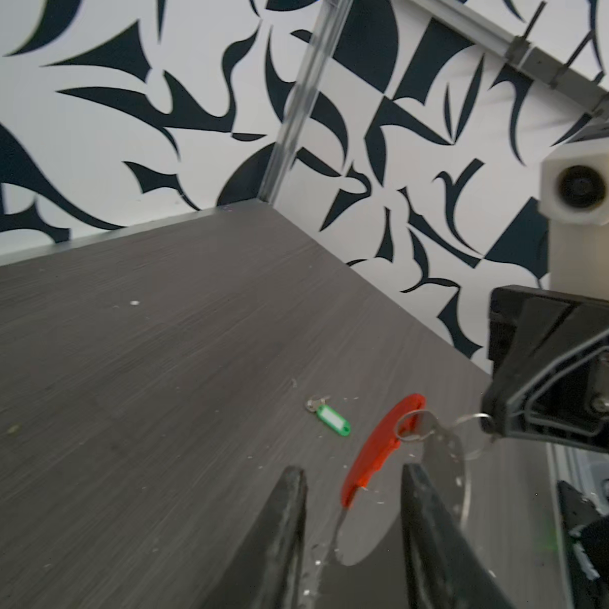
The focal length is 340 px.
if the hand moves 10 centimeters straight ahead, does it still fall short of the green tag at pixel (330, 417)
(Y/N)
Y
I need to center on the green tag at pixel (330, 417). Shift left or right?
Hmm, left.
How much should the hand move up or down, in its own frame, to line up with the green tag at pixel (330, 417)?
It's 23.2 centimeters down in the gripper's frame.
